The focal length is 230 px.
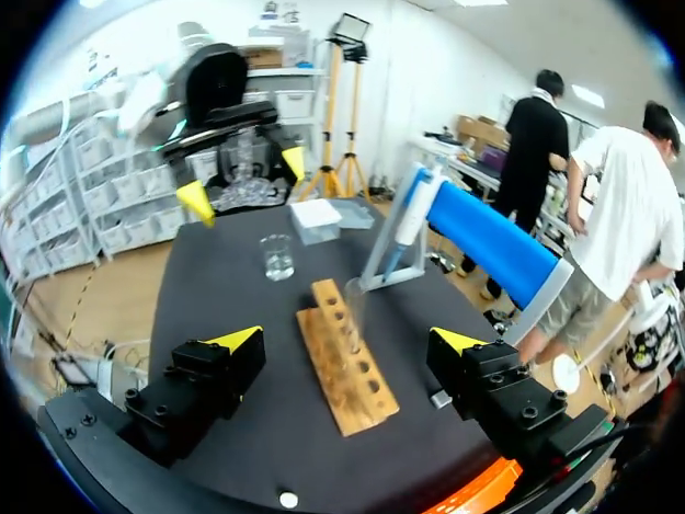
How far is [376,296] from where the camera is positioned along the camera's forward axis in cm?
48.0

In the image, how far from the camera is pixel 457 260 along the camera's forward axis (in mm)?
1867

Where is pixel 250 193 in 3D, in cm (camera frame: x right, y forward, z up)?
(-63.6, 146.3, 43.3)

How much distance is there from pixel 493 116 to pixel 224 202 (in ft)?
13.363

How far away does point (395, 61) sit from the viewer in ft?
6.033

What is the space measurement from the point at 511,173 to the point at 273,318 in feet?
4.942

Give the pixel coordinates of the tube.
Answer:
[354, 299]

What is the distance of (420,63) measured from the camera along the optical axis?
6.274ft

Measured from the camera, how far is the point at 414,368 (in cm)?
34.9

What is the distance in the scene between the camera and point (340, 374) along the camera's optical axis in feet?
1.073

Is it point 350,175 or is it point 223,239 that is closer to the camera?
point 223,239

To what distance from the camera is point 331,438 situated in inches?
9.97

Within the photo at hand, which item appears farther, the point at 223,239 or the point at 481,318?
the point at 223,239

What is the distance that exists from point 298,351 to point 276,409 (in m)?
0.112

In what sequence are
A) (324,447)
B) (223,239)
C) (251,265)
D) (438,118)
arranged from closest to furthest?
(324,447) < (251,265) < (223,239) < (438,118)

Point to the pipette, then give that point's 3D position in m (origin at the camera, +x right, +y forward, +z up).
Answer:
[411, 224], at (0.102, 0.331, 0.049)

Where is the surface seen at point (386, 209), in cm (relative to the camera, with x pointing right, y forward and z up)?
(48.4, 249.2, 52.1)

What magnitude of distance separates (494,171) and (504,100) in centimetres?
256.6

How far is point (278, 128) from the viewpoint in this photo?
212 mm
